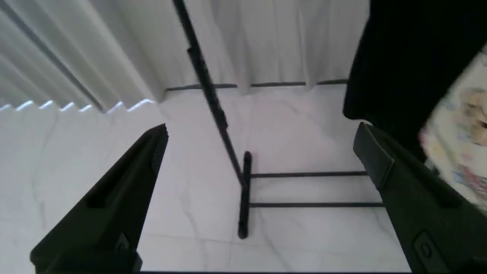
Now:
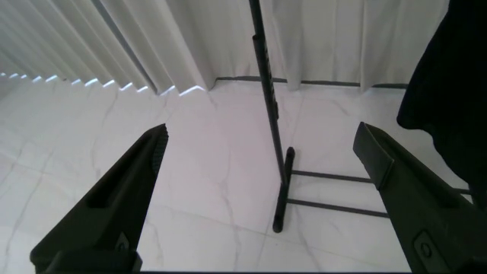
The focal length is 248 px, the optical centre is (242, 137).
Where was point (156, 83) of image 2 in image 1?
[100, 100]
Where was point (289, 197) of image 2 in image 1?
[251, 201]
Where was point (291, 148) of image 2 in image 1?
[247, 153]
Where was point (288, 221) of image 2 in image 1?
[252, 225]
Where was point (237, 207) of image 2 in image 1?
[201, 219]
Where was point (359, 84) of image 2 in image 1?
[305, 83]
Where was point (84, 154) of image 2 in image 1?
[22, 187]
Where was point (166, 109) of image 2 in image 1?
[115, 126]
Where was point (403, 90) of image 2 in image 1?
[344, 85]
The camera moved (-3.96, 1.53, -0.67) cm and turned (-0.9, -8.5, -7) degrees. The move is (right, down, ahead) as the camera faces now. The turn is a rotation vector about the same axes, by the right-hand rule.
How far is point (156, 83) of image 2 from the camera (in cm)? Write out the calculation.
Same point in image 1: (100, 100)
Lens distortion: small
Corrected for the turn = (100, 100) rotated by (0.9, 8.5, 7) degrees = (150, 85)
Parallax in x = 150 - 156 = -6 px, too small to triangulate
Depth by eye ≈ 166.6 cm
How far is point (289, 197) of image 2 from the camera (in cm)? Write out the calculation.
Same point in image 1: (251, 201)
Lens distortion: small
Corrected for the turn = (251, 201) rotated by (0.9, 8.5, 7) degrees = (280, 201)
Parallax in x = 280 - 289 = -9 px, too small to triangulate
Depth by eye ≈ 108.4 cm
